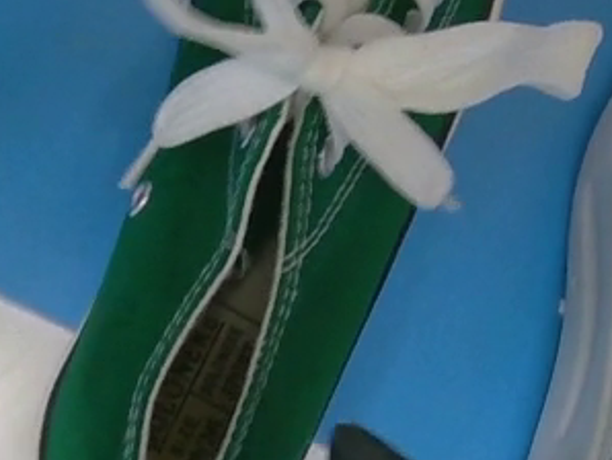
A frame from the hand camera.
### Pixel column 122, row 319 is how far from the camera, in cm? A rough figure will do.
17 centimetres from the camera.

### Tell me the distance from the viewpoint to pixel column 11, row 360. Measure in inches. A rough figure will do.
Somewhere near 9 inches.

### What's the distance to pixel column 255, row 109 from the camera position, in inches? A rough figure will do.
It's roughly 7 inches from the lens.

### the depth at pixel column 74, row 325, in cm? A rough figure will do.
Somewhere near 22 centimetres.

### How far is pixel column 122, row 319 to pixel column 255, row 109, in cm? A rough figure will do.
Estimated: 5 centimetres.

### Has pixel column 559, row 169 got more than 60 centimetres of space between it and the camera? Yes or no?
no

